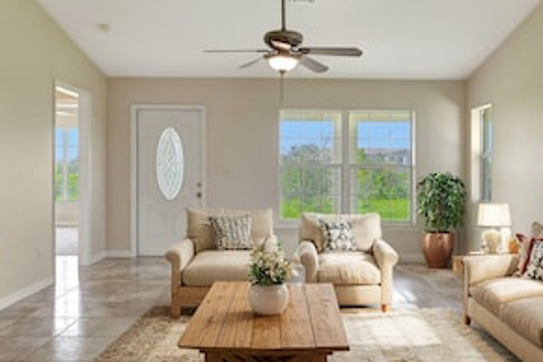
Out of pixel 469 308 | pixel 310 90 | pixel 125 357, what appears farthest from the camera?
pixel 310 90

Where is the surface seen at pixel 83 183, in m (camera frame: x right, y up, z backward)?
(-2.41, -0.04, -7.67)

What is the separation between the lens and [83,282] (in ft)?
21.6

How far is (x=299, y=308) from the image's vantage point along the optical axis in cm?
379

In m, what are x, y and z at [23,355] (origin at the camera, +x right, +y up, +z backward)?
(-1.72, -1.21, -4.16)

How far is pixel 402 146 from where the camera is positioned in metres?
8.19

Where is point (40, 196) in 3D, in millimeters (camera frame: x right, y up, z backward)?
(-2376, -165, -6169)

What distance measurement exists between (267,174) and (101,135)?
230 cm

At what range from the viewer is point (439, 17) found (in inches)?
238

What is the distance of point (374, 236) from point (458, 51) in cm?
259

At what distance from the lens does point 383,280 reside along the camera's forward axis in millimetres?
5352

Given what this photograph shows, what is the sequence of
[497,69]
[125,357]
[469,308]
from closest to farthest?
[125,357] < [469,308] < [497,69]

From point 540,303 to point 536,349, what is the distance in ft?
1.29

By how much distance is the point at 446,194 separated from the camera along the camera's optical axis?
7596 mm

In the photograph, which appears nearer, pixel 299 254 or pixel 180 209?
pixel 299 254

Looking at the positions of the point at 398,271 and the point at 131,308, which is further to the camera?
the point at 398,271

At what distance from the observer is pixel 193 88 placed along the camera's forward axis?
820cm

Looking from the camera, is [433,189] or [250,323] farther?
[433,189]

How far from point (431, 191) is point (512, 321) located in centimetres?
388

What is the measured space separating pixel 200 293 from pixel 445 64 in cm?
439

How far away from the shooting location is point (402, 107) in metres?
8.10

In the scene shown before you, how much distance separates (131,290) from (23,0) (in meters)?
3.03

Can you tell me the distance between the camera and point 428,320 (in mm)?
5002
